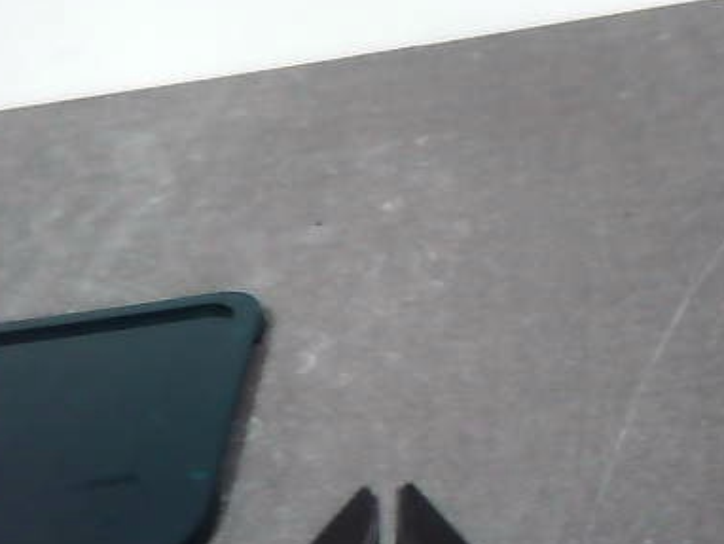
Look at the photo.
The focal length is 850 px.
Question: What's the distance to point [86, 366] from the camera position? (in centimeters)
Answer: The depth is 38 cm.

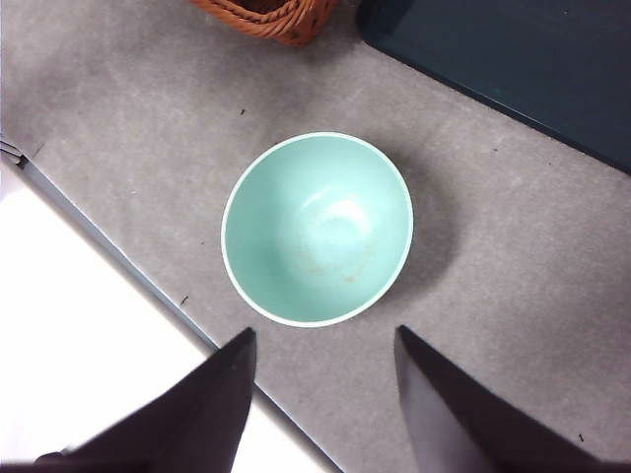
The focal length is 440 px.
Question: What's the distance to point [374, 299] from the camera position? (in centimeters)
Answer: The depth is 25 cm.

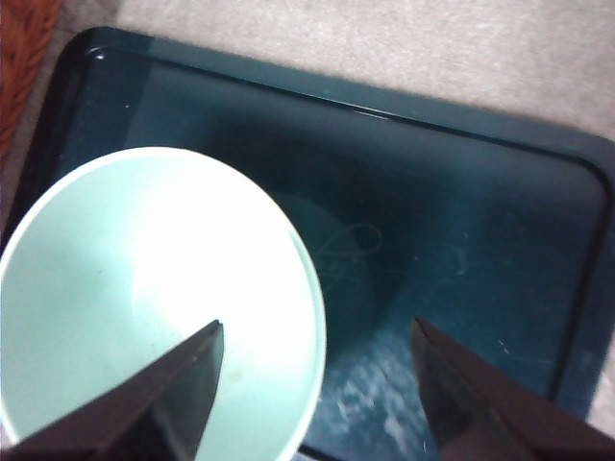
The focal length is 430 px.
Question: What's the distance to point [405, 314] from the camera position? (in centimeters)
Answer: The depth is 17 cm.

